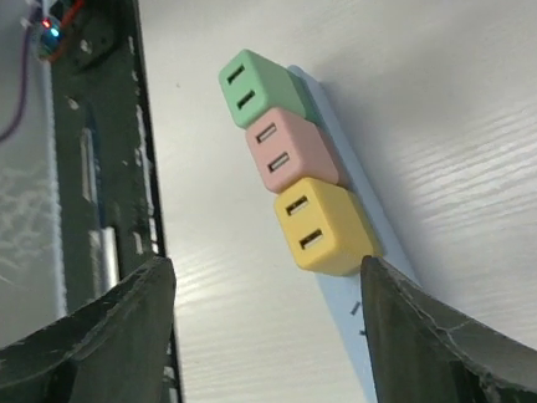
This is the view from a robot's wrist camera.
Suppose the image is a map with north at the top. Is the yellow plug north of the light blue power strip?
Yes.
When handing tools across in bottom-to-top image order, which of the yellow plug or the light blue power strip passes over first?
The light blue power strip.
